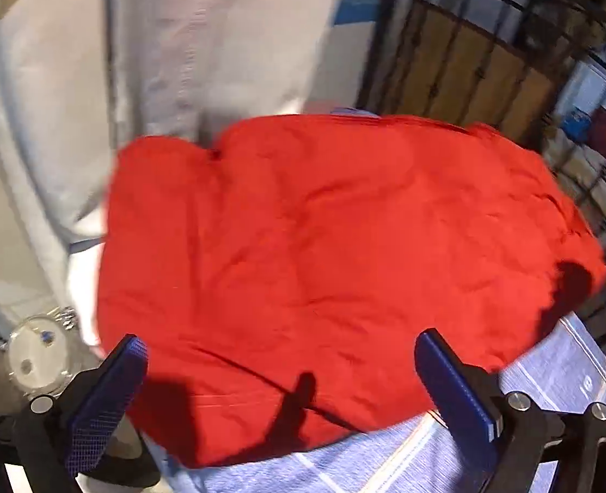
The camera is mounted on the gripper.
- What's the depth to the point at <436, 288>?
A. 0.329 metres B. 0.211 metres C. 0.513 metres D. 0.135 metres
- B.
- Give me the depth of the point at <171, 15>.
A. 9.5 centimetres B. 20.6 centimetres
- B.
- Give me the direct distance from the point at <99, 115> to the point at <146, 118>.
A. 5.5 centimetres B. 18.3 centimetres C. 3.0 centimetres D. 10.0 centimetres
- A.
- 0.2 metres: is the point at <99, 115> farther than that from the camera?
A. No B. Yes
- B.
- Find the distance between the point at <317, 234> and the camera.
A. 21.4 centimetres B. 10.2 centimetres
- A.
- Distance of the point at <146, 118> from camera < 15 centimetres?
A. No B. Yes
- A.
